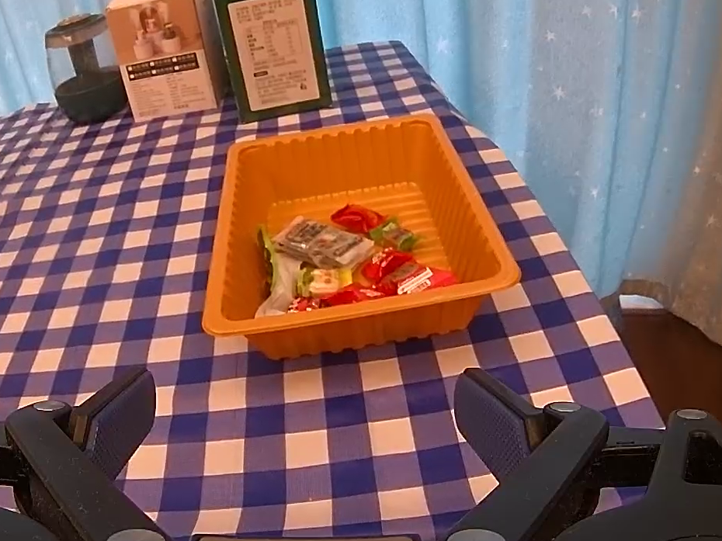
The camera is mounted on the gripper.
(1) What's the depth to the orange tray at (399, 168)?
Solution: The picture puts the orange tray at (399, 168) at a depth of 60.1 centimetres.
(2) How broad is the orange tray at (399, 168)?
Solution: The physical width of the orange tray at (399, 168) comes out to 21.8 centimetres.
